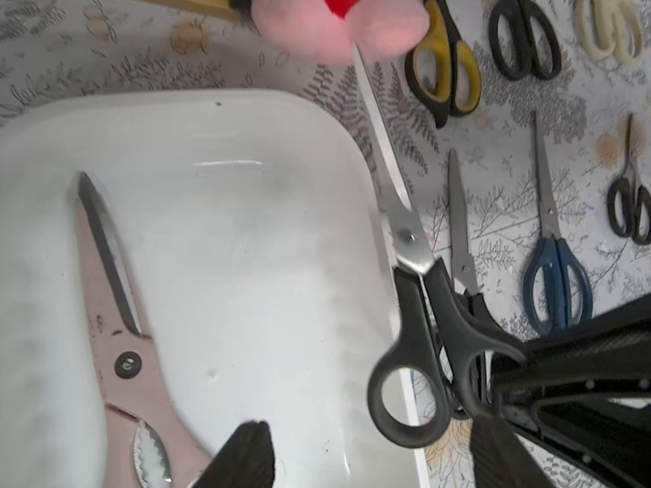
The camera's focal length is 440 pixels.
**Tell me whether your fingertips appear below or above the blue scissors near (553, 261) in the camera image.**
Below.

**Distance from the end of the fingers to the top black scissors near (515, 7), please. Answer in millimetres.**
Roughly 357 millimetres.

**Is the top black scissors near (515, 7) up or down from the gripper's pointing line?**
Up.

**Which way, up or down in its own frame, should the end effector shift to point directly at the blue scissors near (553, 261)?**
Down.

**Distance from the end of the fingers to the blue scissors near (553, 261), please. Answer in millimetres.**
Roughly 286 millimetres.

